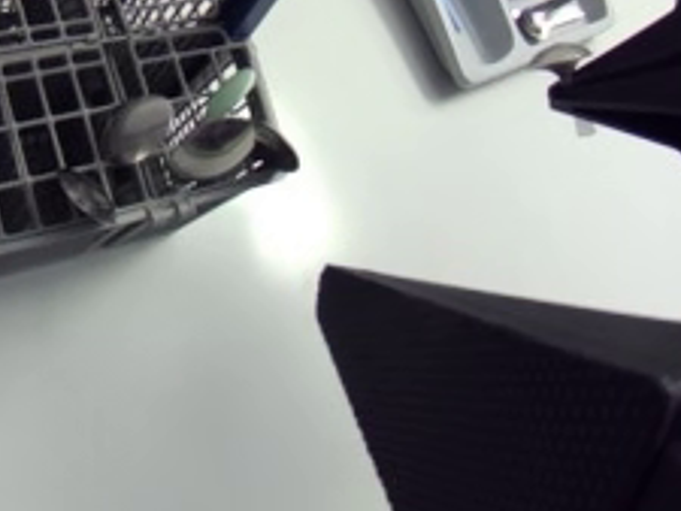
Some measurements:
[INFO] depth at the point at (101, 418): 344mm
[INFO] depth at the point at (670, 213): 701mm
[INFO] depth at the point at (534, 37): 612mm
[INFO] depth at the point at (349, 125): 469mm
[INFO] depth at the point at (537, 503): 69mm
[INFO] depth at the point at (195, 367): 379mm
[INFO] measured distance the point at (670, 213) to the point at (376, 86): 413mm
[INFO] spatial distance the point at (349, 125) to the point at (534, 37): 255mm
